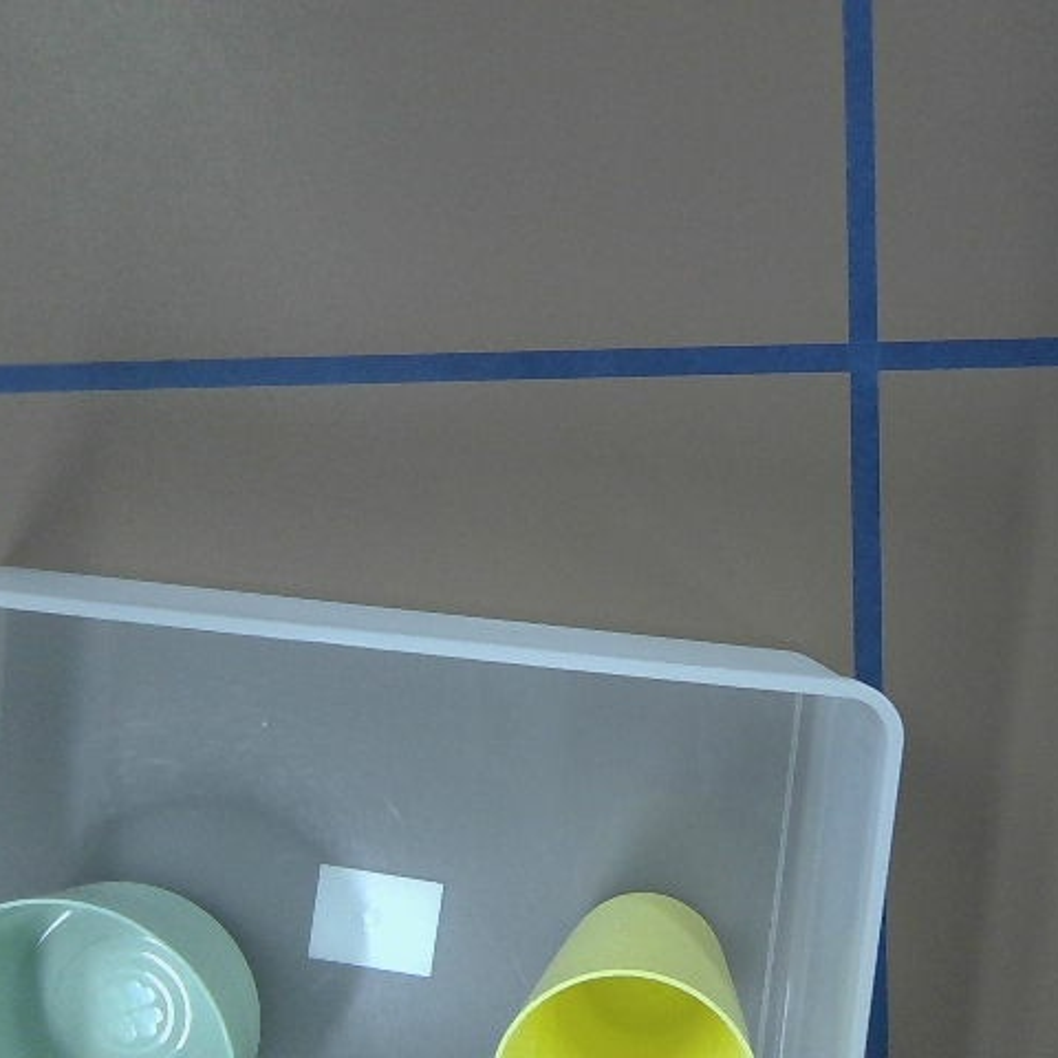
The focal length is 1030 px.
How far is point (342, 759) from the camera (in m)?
0.37
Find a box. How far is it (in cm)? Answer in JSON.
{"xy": [234, 750], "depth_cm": 36.7}
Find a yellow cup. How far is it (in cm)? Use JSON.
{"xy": [622, 1003], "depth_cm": 35.8}
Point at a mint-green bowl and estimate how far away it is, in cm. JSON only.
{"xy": [113, 968], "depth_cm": 37.0}
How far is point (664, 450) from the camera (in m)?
0.36
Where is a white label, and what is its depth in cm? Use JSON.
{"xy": [378, 920], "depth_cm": 36.8}
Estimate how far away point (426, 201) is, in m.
0.36
